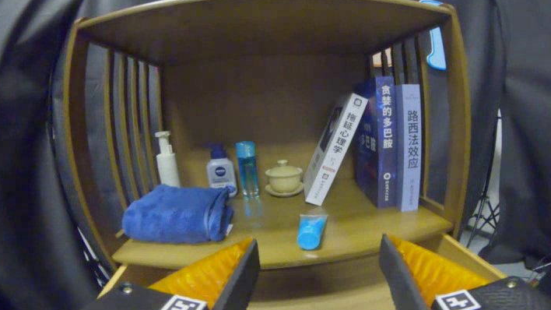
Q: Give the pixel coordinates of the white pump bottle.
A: (166,160)
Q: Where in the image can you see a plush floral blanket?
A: I can't see the plush floral blanket here.
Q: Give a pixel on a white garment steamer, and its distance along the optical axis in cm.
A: This image doesn't seem to have a white garment steamer in it.
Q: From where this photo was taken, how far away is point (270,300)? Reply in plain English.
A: Point (270,300) has a depth from the camera of 35.1 cm.
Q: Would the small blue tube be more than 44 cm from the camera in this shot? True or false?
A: false
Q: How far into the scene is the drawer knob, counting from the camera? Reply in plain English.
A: I'd need a view that shows the drawer knob, and this one doesn't.
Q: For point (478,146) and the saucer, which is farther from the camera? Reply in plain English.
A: Between point (478,146) and the saucer, the object deeper in the scene is point (478,146).
